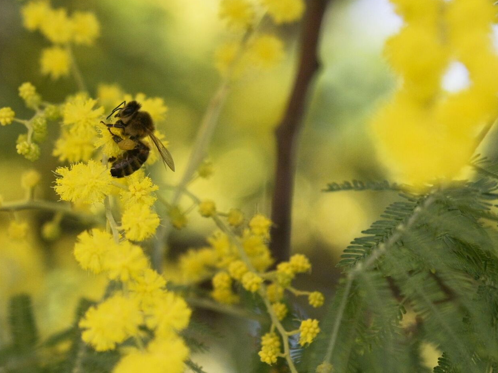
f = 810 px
Let's figure out how wide the thin green stem at pixel (x=202, y=143) is. Tell me briefly.
About 0.3 centimeters, judging by the image.
Find the distance between the twig at pixel (x=296, y=119) and the camera. Tell me briefly.
16.8 centimeters.
What's the real length of the bee, longest dimension? Tell me briefly.
Roughly 1.2 centimeters at its longest.
i need the depth for the thin green stem at pixel (x=202, y=143)
Tell me briefly.
The depth is 15.8 centimeters.
